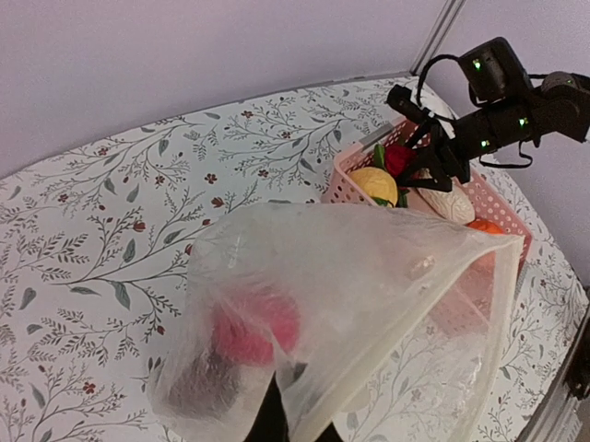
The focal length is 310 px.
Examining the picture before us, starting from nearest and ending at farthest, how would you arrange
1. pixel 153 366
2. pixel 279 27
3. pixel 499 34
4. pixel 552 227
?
1. pixel 153 366
2. pixel 279 27
3. pixel 499 34
4. pixel 552 227

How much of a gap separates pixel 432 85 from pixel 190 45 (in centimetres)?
64.1

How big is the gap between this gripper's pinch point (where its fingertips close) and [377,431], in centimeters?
27.6

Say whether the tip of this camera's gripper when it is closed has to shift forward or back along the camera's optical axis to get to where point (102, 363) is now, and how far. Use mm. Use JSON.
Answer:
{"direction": "forward", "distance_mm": 175}

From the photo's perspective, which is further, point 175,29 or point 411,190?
point 411,190

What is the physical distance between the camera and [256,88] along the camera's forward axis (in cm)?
53.5

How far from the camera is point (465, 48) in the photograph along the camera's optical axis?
616mm

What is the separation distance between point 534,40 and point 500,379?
0.663 metres

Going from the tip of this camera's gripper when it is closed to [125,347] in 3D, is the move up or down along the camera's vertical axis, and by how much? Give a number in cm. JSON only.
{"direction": "down", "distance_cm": 8.8}

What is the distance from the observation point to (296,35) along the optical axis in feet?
1.552

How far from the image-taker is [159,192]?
38.8 centimetres

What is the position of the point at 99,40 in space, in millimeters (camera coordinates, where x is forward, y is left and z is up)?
(298, 240, 219)

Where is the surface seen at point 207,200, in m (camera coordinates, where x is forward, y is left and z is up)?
(0.398, 0.109, 0.022)

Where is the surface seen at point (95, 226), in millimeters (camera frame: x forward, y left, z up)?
(343, 248, -11)

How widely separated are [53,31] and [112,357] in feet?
1.237

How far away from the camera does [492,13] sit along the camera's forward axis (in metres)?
0.512

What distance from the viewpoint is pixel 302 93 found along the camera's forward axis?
1.826 feet

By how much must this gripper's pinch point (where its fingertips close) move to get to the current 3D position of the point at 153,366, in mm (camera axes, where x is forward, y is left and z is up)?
(189, 146, -105)

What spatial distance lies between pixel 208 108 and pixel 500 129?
439mm

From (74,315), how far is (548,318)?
72.9 cm

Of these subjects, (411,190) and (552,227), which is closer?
(411,190)

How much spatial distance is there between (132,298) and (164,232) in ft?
0.298

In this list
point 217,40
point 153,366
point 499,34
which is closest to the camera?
point 153,366

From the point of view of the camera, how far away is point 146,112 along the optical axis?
1.442 feet

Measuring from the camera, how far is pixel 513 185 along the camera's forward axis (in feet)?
1.913

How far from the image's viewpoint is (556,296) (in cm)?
45.2
